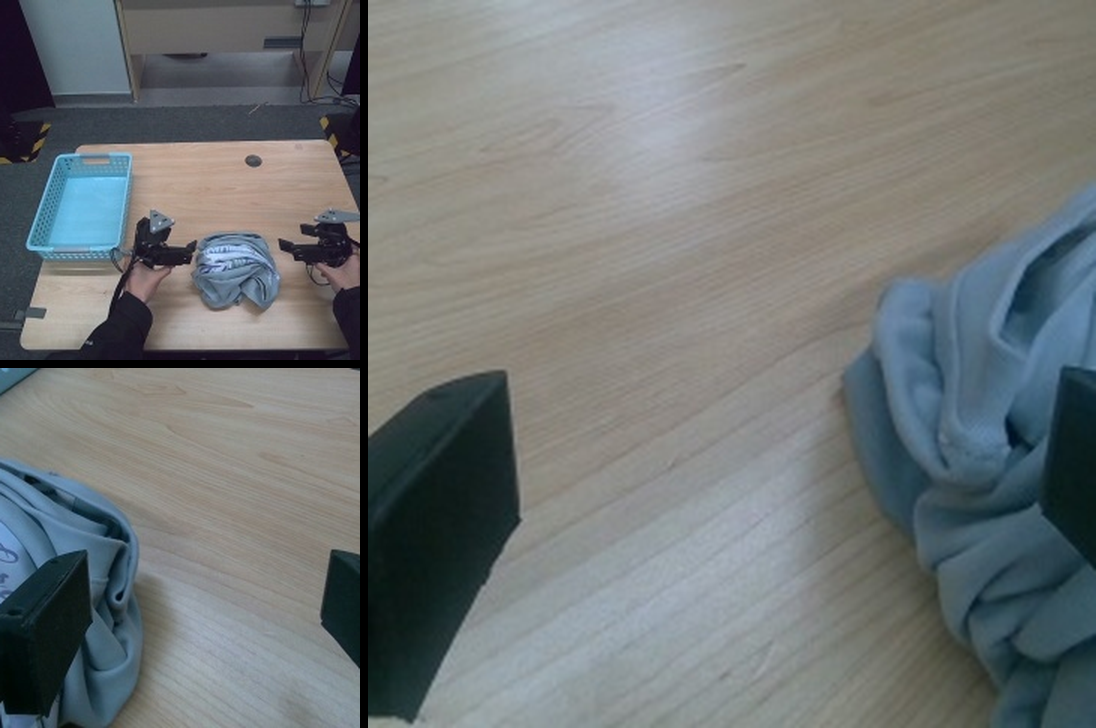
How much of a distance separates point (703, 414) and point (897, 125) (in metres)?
0.177

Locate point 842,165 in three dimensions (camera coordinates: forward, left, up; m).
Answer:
(0.282, -0.047, 0.085)

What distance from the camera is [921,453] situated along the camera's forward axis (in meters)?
0.146

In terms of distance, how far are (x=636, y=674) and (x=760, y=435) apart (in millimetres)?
77

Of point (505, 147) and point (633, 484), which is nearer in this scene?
point (633, 484)

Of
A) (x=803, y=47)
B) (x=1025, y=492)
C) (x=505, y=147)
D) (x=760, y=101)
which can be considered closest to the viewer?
(x=1025, y=492)

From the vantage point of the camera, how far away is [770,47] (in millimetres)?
329

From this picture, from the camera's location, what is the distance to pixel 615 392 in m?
0.208

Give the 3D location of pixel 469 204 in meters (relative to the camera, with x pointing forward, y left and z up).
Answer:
(0.246, 0.100, 0.060)

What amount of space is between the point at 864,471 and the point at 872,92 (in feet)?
0.662

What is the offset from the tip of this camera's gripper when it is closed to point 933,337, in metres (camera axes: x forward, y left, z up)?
(0.052, -0.044, 0.014)

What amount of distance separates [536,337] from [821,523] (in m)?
0.109

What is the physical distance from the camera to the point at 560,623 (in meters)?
0.168

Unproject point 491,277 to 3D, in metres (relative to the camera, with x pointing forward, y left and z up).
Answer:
(0.228, 0.085, 0.030)

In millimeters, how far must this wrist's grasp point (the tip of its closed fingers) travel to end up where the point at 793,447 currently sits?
93

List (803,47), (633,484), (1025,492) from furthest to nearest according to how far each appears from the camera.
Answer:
(803,47) > (633,484) > (1025,492)

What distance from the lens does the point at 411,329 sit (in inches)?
8.38

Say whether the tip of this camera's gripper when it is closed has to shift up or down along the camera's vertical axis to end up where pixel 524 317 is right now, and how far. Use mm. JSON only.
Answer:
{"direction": "up", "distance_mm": 23}

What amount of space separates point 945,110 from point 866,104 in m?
0.038

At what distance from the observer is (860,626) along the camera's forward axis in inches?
6.95

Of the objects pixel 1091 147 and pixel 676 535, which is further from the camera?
pixel 1091 147

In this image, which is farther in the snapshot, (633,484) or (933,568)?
(633,484)

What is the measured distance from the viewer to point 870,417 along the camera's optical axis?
196 millimetres

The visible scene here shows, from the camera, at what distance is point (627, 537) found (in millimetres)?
182

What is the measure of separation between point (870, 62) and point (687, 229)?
0.152m

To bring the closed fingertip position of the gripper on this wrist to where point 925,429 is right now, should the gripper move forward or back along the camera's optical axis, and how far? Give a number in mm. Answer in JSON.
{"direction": "forward", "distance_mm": 36}

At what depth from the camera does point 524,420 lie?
0.199 m
